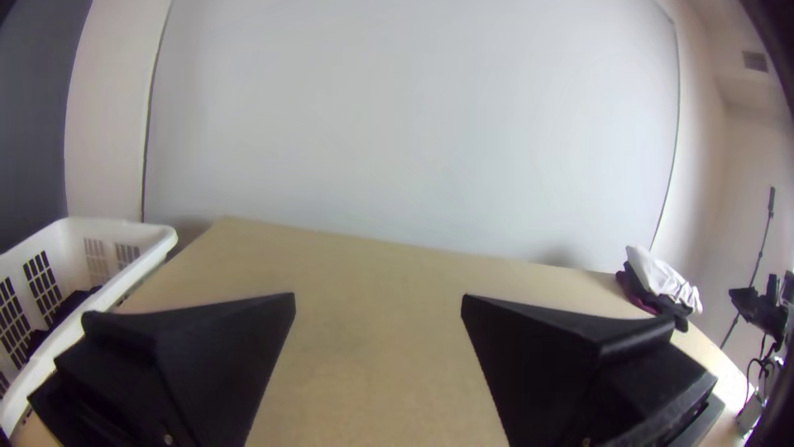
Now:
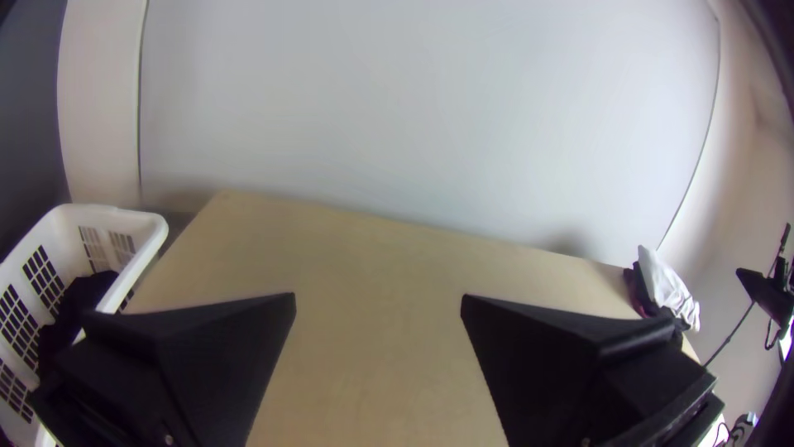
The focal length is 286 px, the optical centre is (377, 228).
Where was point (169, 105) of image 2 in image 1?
[176, 138]
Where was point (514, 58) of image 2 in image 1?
[488, 88]
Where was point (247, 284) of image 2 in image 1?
[252, 284]
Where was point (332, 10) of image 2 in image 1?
[327, 53]
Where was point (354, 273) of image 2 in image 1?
[354, 279]
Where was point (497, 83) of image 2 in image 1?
[474, 112]
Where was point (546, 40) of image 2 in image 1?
[515, 68]
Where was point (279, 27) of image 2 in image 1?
[281, 69]
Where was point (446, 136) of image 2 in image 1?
[432, 165]
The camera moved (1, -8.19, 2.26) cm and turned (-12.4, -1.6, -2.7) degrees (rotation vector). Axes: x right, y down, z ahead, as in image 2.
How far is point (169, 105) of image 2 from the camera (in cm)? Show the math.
Match in image 1: (176, 138)
Lens distortion: too large to triangulate
Depth: about 51.0 cm
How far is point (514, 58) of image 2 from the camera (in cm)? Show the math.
Match in image 1: (488, 88)
Lens distortion: too large to triangulate
Depth: about 47.3 cm
